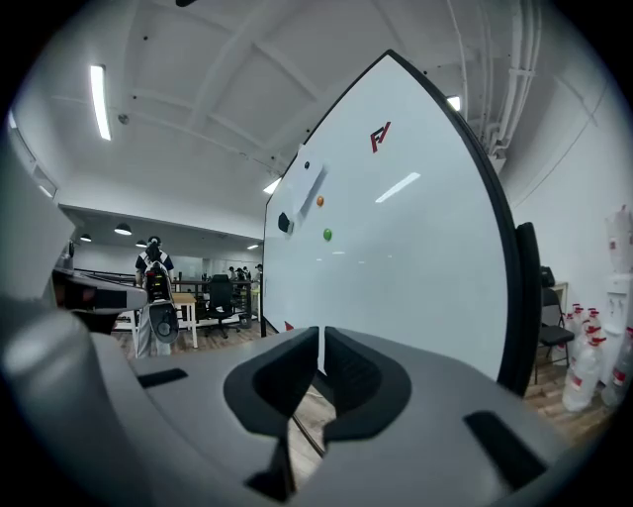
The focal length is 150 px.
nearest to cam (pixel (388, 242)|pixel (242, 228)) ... pixel (388, 242)
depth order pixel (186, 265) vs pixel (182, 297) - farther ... pixel (186, 265)
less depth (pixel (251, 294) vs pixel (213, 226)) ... pixel (213, 226)
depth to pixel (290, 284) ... 2 feet
